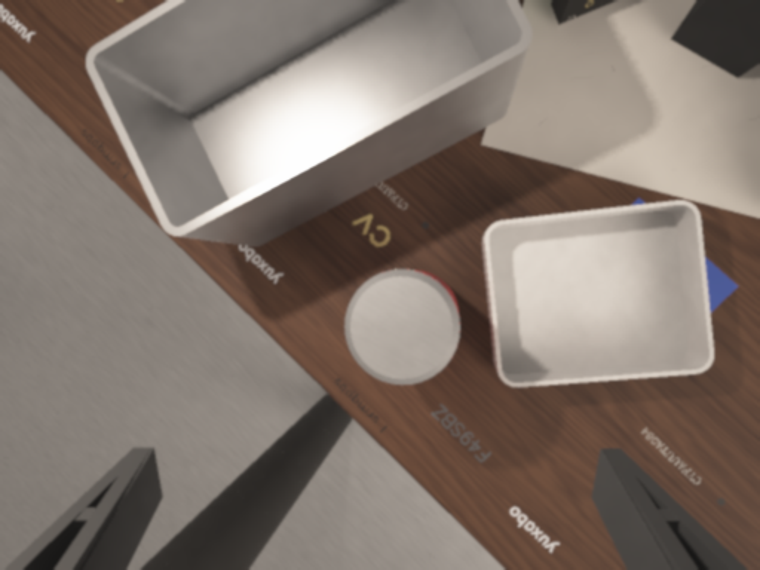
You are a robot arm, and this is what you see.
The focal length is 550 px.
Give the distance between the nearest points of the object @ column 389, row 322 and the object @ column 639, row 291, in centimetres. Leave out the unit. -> 2.3
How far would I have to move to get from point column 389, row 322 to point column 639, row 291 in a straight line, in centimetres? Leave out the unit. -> 20.9
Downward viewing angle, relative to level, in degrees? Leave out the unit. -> 82
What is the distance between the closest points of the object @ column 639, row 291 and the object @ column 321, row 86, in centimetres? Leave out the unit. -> 7.0
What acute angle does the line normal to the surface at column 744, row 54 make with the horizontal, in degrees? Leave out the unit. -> 0
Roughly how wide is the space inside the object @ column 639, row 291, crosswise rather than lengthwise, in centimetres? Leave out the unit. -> 11.1
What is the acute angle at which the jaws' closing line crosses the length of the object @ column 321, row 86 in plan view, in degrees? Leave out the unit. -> 27
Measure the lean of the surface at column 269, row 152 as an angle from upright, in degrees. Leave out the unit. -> 90
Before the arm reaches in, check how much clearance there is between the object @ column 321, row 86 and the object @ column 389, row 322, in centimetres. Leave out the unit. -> 7.0
